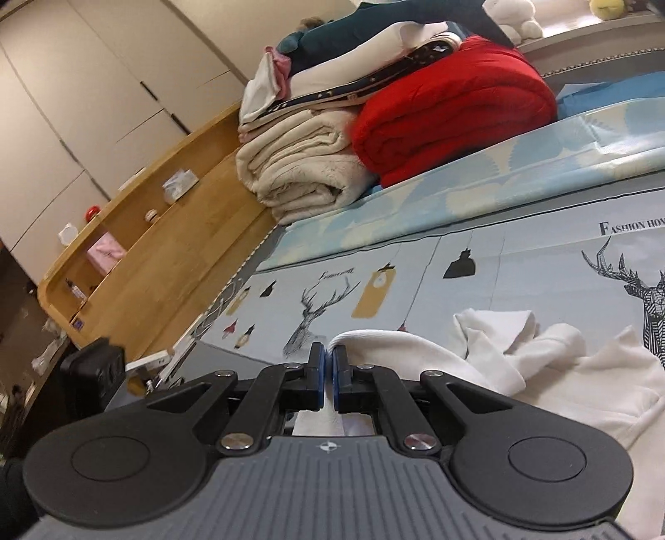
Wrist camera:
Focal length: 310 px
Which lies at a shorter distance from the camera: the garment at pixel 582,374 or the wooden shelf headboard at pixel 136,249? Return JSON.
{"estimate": "garment"}
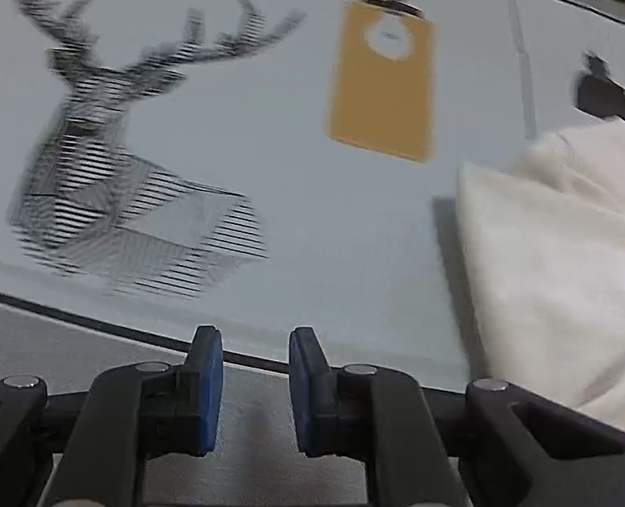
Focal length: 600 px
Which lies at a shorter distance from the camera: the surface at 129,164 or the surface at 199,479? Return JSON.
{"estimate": "surface at 199,479"}
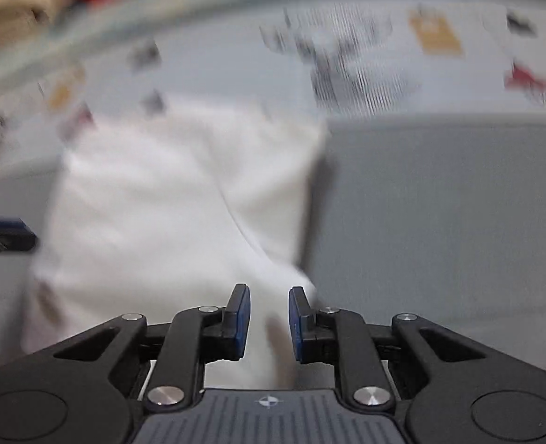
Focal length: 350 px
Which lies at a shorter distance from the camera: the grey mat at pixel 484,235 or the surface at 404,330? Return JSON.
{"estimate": "surface at 404,330"}
